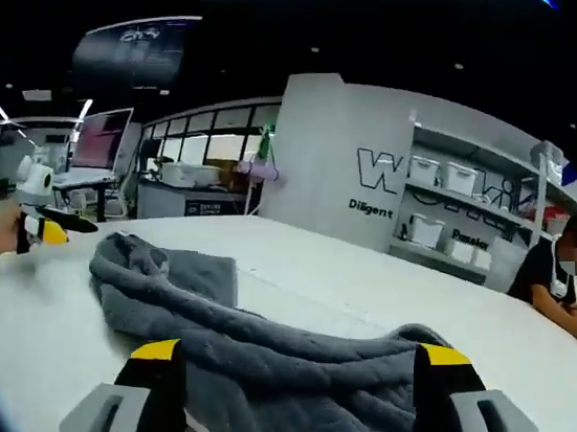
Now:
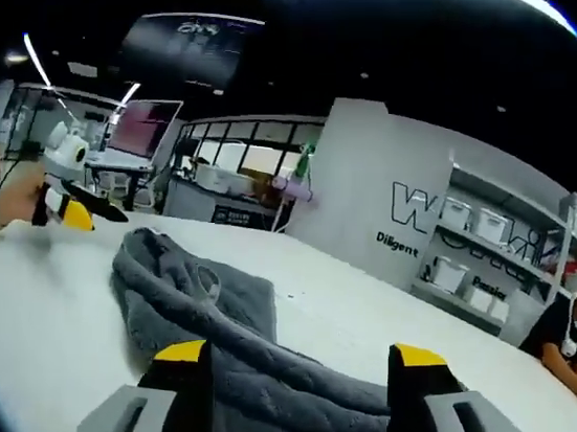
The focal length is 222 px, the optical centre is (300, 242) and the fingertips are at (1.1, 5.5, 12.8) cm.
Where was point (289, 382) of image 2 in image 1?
[232, 335]
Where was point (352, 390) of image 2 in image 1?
[298, 340]
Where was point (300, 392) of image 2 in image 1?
[241, 343]
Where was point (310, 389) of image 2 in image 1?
[252, 340]
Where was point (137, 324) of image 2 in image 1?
[110, 307]
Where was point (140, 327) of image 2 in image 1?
[112, 308]
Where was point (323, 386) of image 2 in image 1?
[264, 337]
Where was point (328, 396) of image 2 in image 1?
[269, 345]
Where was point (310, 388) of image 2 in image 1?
[252, 338]
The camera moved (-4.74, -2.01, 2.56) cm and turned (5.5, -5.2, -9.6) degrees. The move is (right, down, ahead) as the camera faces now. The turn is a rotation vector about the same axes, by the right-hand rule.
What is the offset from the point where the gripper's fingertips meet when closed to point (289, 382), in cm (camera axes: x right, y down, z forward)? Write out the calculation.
In image 1: (232, 335)
Lens distortion: too large to triangulate
Depth by eye ≈ 14.2 cm
Right of the camera ≈ -0.8 cm
Down from the camera ≈ 10.5 cm
Offset = (right, down, depth) − fingertips = (-0.8, 10.5, 14.2) − (1.1, 5.5, 12.8) = (-1.9, 5.0, 1.4) cm
Between the fingers? no
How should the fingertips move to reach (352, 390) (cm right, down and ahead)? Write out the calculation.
In image 1: (298, 340)
Lens distortion: too large to triangulate
Depth by eye ≈ 14.8 cm
Right of the camera ≈ 4.3 cm
Down from the camera ≈ 12.2 cm
Offset = (right, down, depth) − fingertips = (4.3, 12.2, 14.8) − (1.1, 5.5, 12.8) = (3.2, 6.7, 2.0) cm
Between the fingers? no
